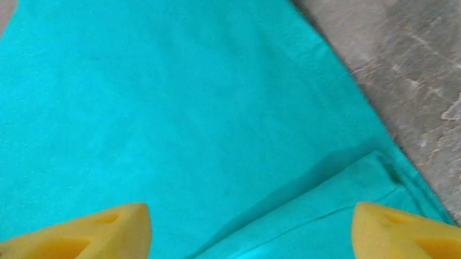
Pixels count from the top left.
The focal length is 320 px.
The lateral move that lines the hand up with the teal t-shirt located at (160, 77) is 5.7 cm to the left.
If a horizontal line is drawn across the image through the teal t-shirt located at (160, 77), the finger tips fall below it.
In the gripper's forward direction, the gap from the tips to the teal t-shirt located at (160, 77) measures 11.9 cm.
